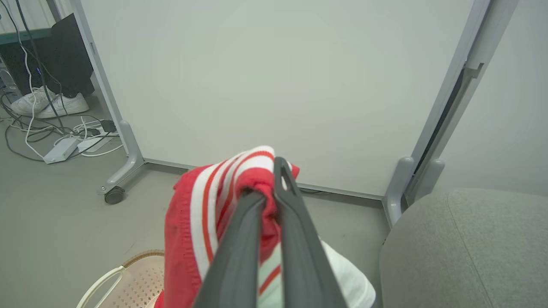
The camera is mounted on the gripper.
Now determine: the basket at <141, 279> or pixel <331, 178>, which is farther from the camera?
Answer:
Pixel <331, 178>
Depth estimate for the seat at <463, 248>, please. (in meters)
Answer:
0.26m
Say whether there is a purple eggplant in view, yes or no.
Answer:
No, there is no purple eggplant in view.
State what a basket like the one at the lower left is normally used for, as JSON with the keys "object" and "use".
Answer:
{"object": "basket", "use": "holding or carrying items such as laundry"}
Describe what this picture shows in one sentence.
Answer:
A dark gripper holds a red and white striped cloth above a grey floor, with a white panel on a wheeled frame behind it, a perforated basket at the lower left and a rounded grey upholstered piece at the right.
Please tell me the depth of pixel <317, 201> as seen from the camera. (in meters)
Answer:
0.77m
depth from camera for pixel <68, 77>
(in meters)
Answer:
1.22m
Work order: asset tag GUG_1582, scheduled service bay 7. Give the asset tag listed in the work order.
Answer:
GUG_1582
